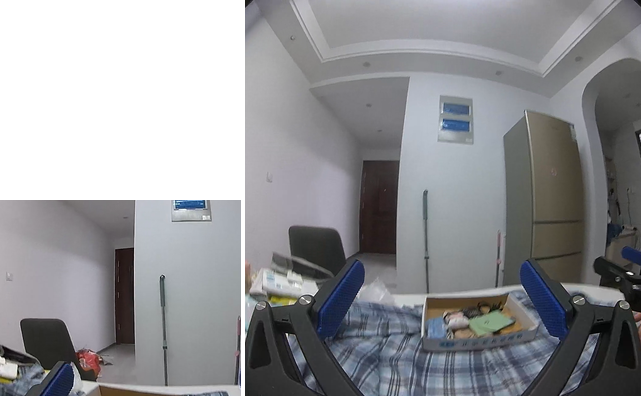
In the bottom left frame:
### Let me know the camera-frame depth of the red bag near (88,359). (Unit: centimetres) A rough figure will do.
247cm

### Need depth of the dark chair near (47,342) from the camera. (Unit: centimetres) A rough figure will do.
110cm

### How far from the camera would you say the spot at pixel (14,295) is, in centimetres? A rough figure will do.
187cm

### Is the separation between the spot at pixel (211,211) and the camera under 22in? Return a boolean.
False

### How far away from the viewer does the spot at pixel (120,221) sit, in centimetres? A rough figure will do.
351cm

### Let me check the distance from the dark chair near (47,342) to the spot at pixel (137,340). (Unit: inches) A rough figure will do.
29in

